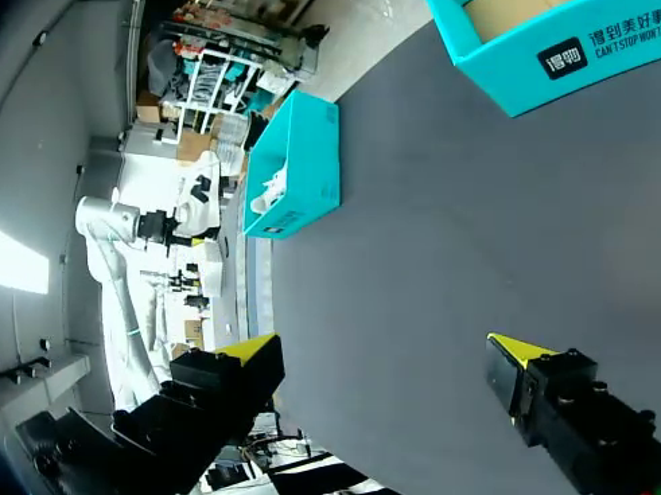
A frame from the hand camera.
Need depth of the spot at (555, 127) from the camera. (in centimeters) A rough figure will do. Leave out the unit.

24

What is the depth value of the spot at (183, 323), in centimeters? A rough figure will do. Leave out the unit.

404

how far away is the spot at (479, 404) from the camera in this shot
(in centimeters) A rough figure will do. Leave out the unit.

31

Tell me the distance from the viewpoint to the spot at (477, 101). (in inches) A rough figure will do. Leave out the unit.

14

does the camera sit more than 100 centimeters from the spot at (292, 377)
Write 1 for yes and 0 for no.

0

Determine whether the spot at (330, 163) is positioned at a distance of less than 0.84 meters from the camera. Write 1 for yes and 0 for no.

1

